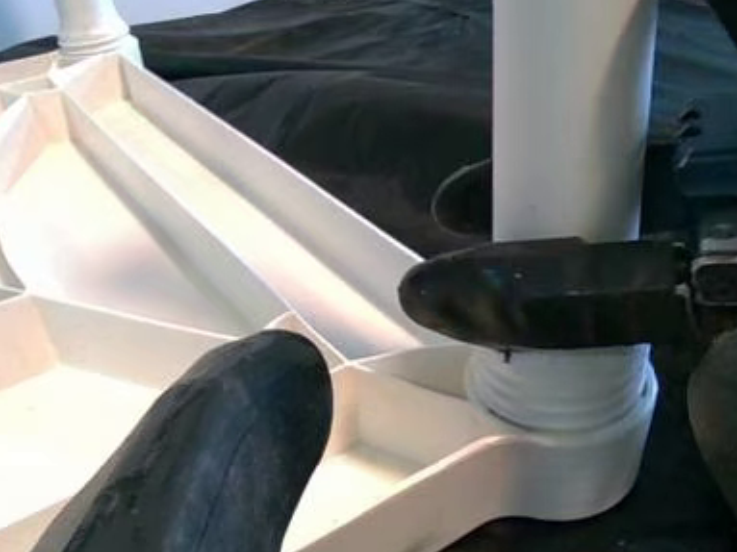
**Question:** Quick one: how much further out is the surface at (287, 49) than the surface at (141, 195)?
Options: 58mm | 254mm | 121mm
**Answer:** 254mm

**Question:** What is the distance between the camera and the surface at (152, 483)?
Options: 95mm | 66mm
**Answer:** 66mm

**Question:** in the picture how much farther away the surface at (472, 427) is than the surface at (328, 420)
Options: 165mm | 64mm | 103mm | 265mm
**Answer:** 103mm

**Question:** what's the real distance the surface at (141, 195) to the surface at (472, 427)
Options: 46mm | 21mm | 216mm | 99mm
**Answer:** 216mm

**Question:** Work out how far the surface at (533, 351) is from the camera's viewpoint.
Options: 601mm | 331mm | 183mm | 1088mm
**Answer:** 183mm

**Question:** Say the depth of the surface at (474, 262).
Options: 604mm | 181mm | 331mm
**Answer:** 181mm

